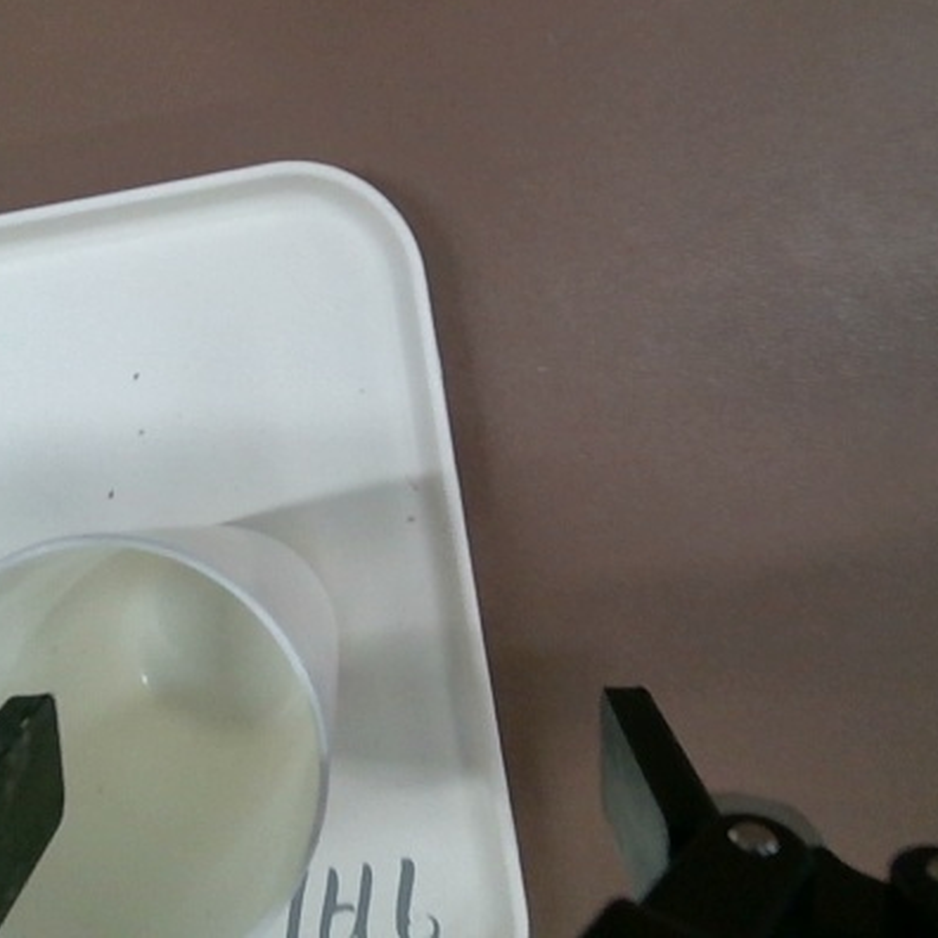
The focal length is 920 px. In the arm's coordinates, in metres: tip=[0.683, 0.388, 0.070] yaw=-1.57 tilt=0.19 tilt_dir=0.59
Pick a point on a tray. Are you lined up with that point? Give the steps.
Tray: pixel (193, 351)
Spot straight below the gripper: (376, 617)
Error right in the picture ≈ -0.048 m
Error up in the picture ≈ 0.069 m
Picture right, in the arm's axes = (cos(yaw), sin(yaw)) = (cos(-1.57), sin(-1.57)) = (0.001, -1.000)
Picture up, in the arm's axes = (-sin(yaw), cos(yaw)) = (1.000, 0.001)
Move = error right × picture right + error up × picture up = -0.048 × (0.001, -1.000) + 0.069 × (1.000, 0.001) = (0.069, 0.048) m
Goal = tip + move = (0.683, 0.388) + (0.069, 0.048) = (0.752, 0.436) m
Length of the move = √(0.069² + 0.048²) = 0.084 m
Lined up (within 0.02 m)? 0.084 ≥ 0.02, so no
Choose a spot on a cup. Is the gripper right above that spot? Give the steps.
Cup: pixel (183, 647)
Spot straight below the gripper: (376, 617)
Error right in the picture ≈ -0.050 m
Error up in the picture ≈ -0.007 m
Picture right, in the arm's axes = (cos(yaw), sin(yaw)) = (cos(-1.57), sin(-1.57)) = (0.001, -1.000)
Picture up, in the arm's axes = (-sin(yaw), cos(yaw)) = (1.000, 0.001)
Move = error right × picture right + error up × picture up = -0.050 × (0.001, -1.000) + (-0.007) × (1.000, 0.001) = (-0.007, 0.050) m
Goal = tip + move = (0.683, 0.388) + (-0.007, 0.050) = (0.676, 0.438) m
Length of the move = √((-0.007)² + 0.050²) = 0.050 m
Lined up (within 0.02 m)? 0.050 ≥ 0.02, so no
